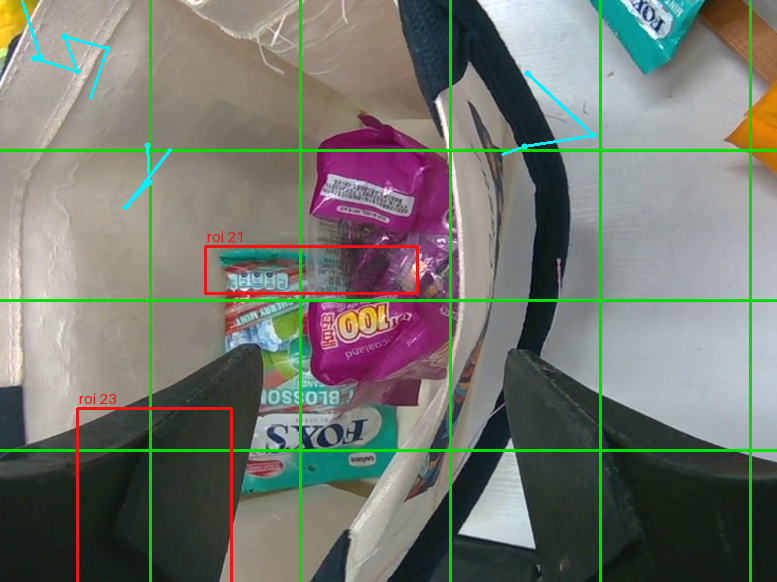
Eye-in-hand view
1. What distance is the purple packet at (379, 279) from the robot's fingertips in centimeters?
17.3 cm
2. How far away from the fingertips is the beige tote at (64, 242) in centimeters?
21.3 cm
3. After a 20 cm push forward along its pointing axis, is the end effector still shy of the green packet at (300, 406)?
no
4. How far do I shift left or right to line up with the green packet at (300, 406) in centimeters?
left: 6.1 cm
